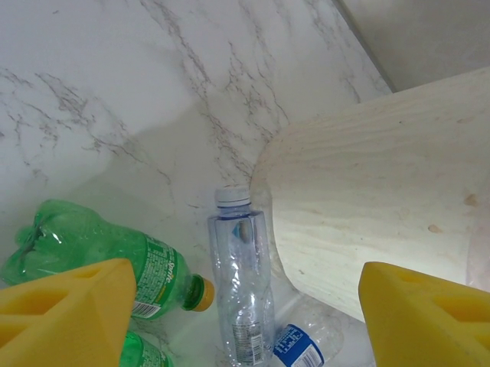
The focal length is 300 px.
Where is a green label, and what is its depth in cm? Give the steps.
Pixel: (155, 282)
Endpoints: (147, 317), (164, 243)
Size in pixels = √((164 − 147)² + (317 − 243)²) = 76 px
Real size ≈ 5.5 cm
Depth = focal length × real size ÷ size in pixels = 300 × 5.5 ÷ 76 = 21.7 cm
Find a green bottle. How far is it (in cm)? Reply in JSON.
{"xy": [69, 237], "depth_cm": 18.5}
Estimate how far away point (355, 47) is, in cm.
46.5
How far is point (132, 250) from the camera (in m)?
0.210
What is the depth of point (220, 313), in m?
0.292
